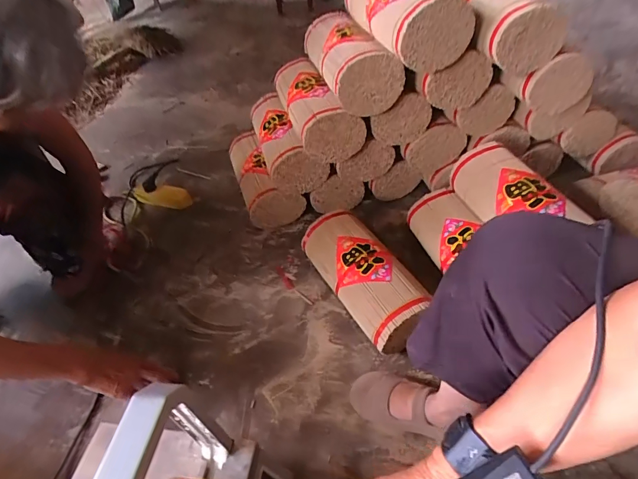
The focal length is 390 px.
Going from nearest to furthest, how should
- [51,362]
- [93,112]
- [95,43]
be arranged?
[51,362], [93,112], [95,43]

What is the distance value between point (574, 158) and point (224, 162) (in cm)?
104.1

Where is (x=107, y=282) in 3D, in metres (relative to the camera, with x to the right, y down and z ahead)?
(-0.487, 0.098, 0.897)

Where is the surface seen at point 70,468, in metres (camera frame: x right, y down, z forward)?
(-0.424, 0.389, 0.665)

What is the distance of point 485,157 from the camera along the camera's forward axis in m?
0.807

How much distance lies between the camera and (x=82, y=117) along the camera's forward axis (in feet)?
5.513

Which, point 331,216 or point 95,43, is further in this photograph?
point 95,43

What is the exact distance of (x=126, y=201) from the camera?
117.6 centimetres

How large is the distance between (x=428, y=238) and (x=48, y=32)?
73.9cm

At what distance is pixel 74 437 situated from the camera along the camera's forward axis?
0.691 meters

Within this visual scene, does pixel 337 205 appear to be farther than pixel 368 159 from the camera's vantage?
Yes

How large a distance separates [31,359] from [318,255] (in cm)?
51.9

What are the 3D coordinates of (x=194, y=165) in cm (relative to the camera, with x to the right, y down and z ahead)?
(-41.2, -24.6, 129.4)

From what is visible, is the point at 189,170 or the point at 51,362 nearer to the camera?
the point at 51,362

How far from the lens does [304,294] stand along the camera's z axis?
865mm

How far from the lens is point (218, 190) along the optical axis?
3.888 feet

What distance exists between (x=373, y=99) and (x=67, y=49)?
523mm

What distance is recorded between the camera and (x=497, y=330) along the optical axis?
327 mm

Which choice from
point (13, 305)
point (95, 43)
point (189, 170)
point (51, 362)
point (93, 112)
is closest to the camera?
point (51, 362)

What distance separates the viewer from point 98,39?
2.339 meters

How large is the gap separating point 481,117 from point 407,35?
0.340 meters

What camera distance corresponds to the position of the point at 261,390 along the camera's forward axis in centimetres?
72.2

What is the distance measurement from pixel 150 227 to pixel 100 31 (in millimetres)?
1936
